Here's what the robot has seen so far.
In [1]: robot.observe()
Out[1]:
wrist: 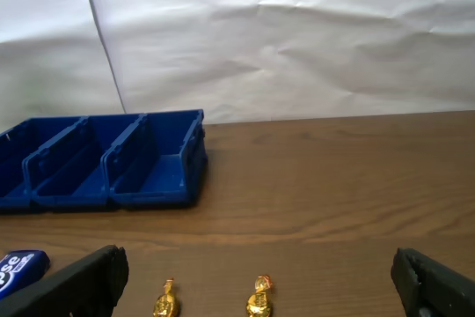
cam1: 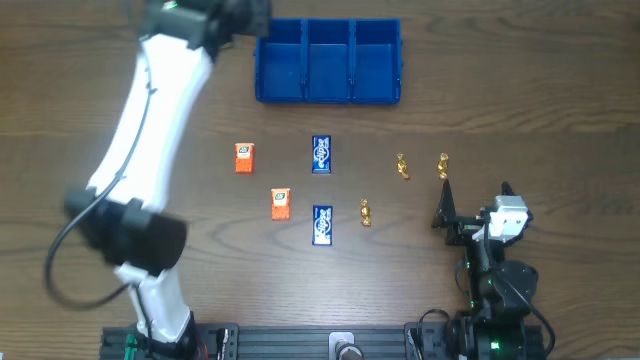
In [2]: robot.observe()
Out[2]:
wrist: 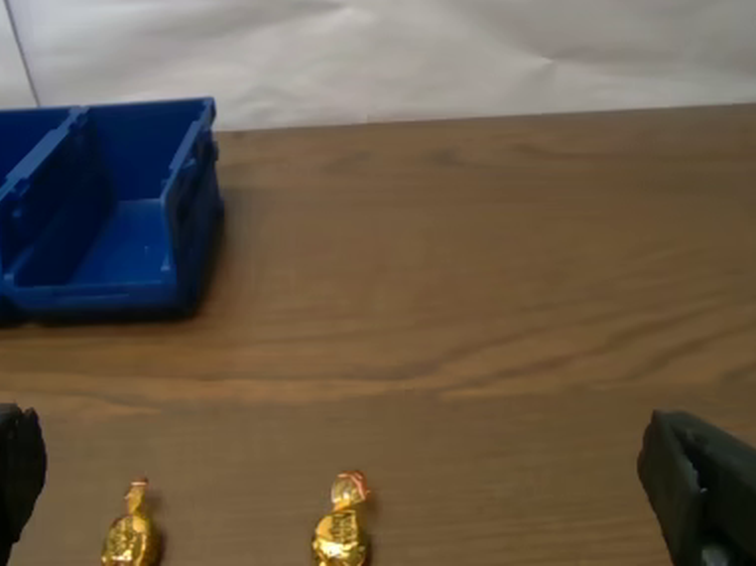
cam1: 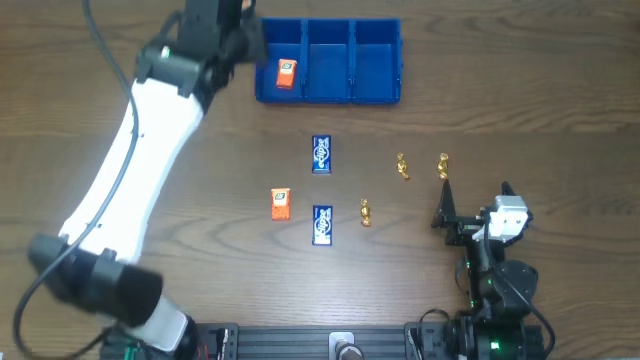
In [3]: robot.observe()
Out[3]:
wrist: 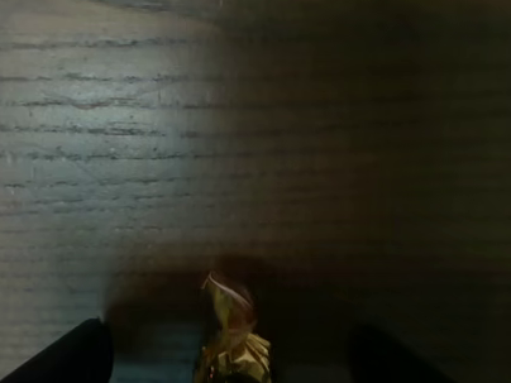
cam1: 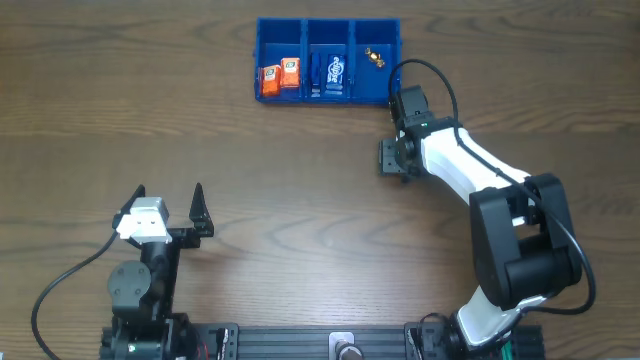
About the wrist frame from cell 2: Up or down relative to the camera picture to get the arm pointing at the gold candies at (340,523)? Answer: Down
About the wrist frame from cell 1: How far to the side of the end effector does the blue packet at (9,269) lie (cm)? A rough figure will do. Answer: 25 centimeters left
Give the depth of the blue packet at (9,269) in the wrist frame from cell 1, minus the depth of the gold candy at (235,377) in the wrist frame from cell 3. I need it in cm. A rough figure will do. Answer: 20 centimeters
